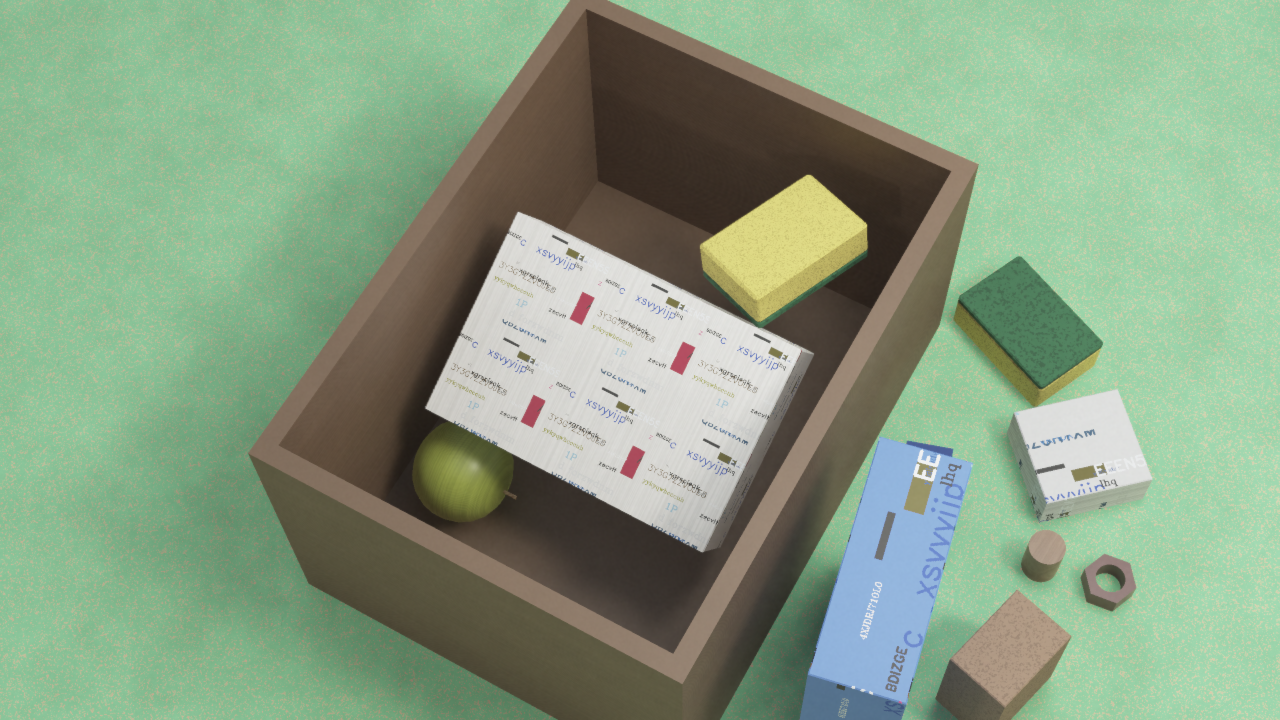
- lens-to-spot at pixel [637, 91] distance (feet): 4.6
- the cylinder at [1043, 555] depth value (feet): 4.5
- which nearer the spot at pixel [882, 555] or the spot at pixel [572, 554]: spot at pixel [882, 555]
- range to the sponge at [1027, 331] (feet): 4.7
